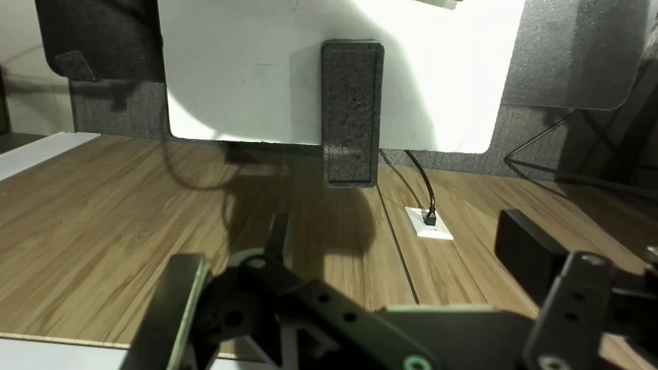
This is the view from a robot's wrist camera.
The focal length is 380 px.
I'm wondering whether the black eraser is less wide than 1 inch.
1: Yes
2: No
2
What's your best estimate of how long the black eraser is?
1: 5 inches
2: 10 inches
1
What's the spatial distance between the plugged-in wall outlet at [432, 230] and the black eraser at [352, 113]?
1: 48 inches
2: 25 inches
2
